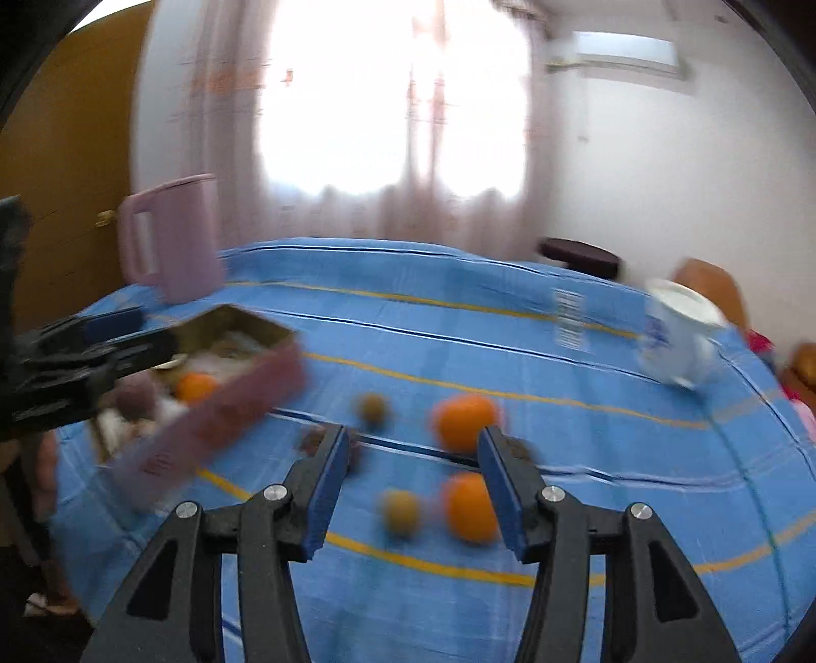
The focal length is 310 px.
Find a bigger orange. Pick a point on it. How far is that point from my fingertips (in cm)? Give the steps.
Where the fingertips would meet: pixel (414, 437), depth ≈ 12.9 cm
Bigger orange: pixel (460, 417), depth ≈ 19.0 cm
Forward = object depth - fingertip depth = 19.0 - 12.9 = 6.1 cm
Right of the fingertips ≈ 2.9 cm
Down from the fingertips ≈ 0.5 cm
Distance = sqrt(forward^2 + right^2 + down^2) = sqrt(6.1^2 + 2.9^2 + 0.5^2) = 6.8 cm
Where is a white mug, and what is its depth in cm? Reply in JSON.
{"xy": [678, 353], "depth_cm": 24.4}
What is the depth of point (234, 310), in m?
0.302
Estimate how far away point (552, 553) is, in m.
0.052
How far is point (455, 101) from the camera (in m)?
1.266
